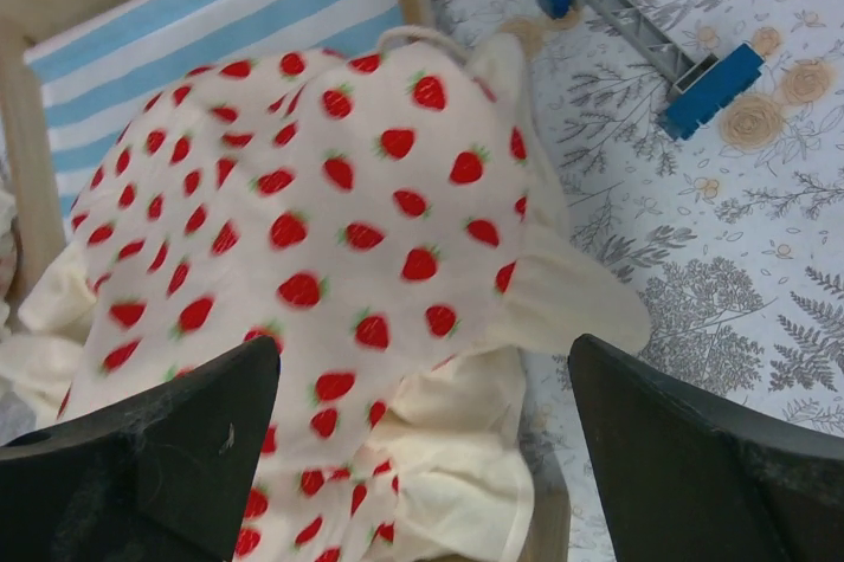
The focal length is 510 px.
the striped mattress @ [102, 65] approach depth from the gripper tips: 0.321 m
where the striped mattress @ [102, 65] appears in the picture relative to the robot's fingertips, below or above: above
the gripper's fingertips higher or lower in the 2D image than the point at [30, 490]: higher
